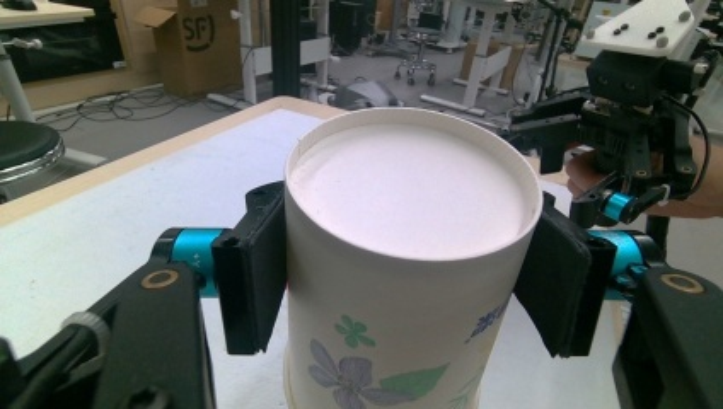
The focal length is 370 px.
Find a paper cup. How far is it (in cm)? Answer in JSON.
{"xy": [415, 193], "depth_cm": 8.6}
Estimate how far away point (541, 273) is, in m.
0.09
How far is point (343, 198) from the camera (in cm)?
8.3
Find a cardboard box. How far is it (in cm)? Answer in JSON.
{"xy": [195, 26], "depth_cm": 226.5}
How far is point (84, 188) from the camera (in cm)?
40.4
